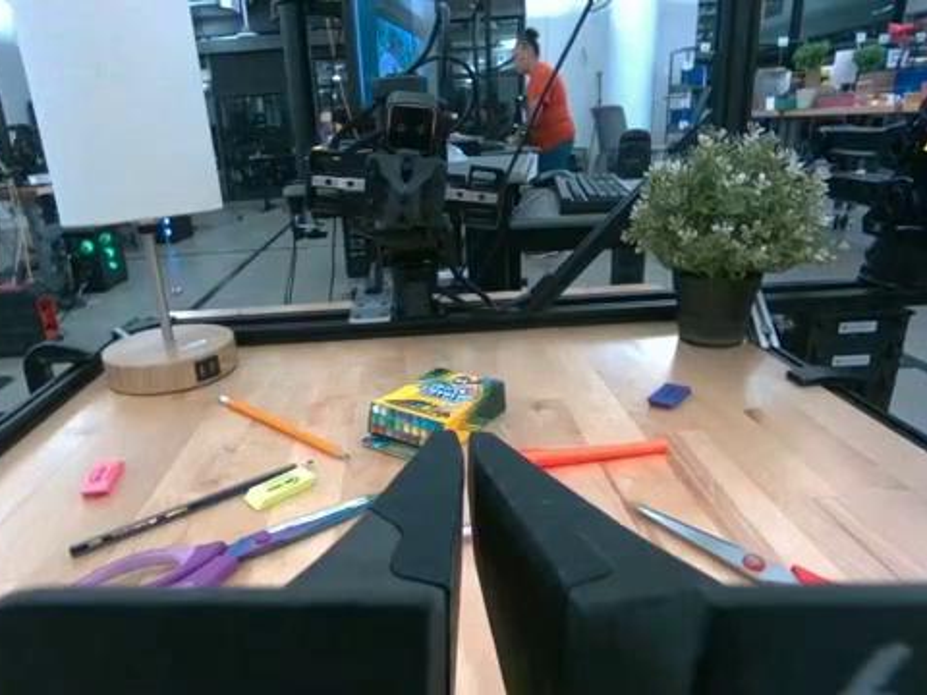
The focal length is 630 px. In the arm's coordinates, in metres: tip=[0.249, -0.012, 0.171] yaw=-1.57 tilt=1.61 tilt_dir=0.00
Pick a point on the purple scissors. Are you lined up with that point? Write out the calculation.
Purple scissors: pixel (203, 562)
Going straight down, the gripper lands: below the picture
Gap right in the picture ≈ -0.141 m
Gap up in the picture ≈ 0.211 m
Picture right, in the arm's axes = (cos(yaw), sin(yaw)) = (cos(-1.57), sin(-1.57)) = (0.001, -1.000)
Picture up, in the arm's axes = (-sin(yaw), cos(yaw)) = (1.000, 0.001)
Move = gap right * picture right + gap up * picture up = -0.141 * (0.001, -1.000) + 0.211 * (1.000, 0.001) = (0.211, 0.141) m
Target = tip + move = (0.249, -0.012) + (0.211, 0.141) = (0.460, 0.129) m
Length of the move = sqrt(0.211^2 + 0.141^2) = 0.254 m
Lined up (within 0.02 m)? 0.254 >= 0.02, so no
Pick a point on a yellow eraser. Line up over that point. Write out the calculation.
Yellow eraser: pixel (284, 485)
Going straight down, the gripper lands: below the picture
Gap right in the picture ≈ -0.109 m
Gap up in the picture ≈ 0.298 m
Picture right, in the arm's axes = (cos(yaw), sin(yaw)) = (cos(-1.57), sin(-1.57)) = (0.001, -1.000)
Picture up, in the arm's axes = (-sin(yaw), cos(yaw)) = (1.000, 0.001)
Move = gap right * picture right + gap up * picture up = -0.109 * (0.001, -1.000) + 0.298 * (1.000, 0.001) = (0.298, 0.109) m
Target = tip + move = (0.249, -0.012) + (0.298, 0.109) = (0.547, 0.097) m
Length of the move = sqrt(0.298^2 + 0.109^2) = 0.317 m
Lined up already (within 0.02 m)? 0.317 >= 0.02, so no
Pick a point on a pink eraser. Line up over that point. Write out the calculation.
Pink eraser: pixel (105, 473)
Going straight down, the gripper lands: below the picture
Gap right in the picture ≈ -0.252 m
Gap up in the picture ≈ 0.324 m
Picture right, in the arm's axes = (cos(yaw), sin(yaw)) = (cos(-1.57), sin(-1.57)) = (0.001, -1.000)
Picture up, in the arm's axes = (-sin(yaw), cos(yaw)) = (1.000, 0.001)
Move = gap right * picture right + gap up * picture up = -0.252 * (0.001, -1.000) + 0.324 * (1.000, 0.001) = (0.324, 0.252) m
Target = tip + move = (0.249, -0.012) + (0.324, 0.252) = (0.573, 0.240) m
Length of the move = sqrt(0.324^2 + 0.252^2) = 0.410 m
Lined up already (within 0.02 m)? 0.410 >= 0.02, so no
